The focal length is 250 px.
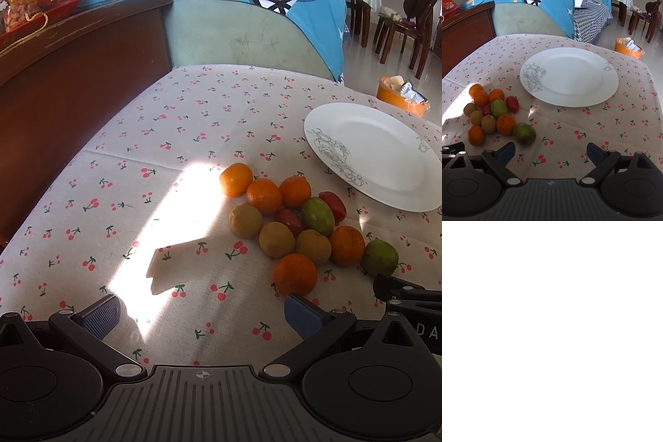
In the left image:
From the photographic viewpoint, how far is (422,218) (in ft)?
0.697

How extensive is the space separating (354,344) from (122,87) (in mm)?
416

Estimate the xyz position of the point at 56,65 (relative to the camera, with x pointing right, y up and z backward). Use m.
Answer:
(-0.190, 0.190, -0.213)

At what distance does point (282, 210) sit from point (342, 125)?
0.189 metres

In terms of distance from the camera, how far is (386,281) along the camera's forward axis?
0.145 meters

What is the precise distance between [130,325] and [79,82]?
11.76 inches

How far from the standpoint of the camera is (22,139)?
0.212 m

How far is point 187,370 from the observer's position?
59 mm

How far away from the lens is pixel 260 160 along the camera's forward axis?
0.266 metres

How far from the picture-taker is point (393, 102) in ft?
2.002

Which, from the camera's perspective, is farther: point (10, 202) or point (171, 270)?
point (10, 202)

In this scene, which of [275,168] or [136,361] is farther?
[275,168]

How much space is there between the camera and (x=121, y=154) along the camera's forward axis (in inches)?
10.85

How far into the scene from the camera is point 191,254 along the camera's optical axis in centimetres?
20.3

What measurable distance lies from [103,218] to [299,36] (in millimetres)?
404

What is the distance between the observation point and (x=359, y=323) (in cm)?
8.5

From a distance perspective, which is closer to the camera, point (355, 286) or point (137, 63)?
point (355, 286)

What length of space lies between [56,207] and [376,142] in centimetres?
39.7

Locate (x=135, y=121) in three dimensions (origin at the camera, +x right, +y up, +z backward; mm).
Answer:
(-115, 137, -316)

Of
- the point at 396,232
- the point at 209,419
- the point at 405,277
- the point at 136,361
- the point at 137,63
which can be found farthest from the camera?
the point at 137,63

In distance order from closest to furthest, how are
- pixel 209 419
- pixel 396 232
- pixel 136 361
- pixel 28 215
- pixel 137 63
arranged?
pixel 209 419 < pixel 136 361 < pixel 396 232 < pixel 28 215 < pixel 137 63

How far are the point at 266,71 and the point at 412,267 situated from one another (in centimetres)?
38.7

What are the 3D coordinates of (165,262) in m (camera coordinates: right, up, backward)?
(-0.044, -0.033, -0.199)
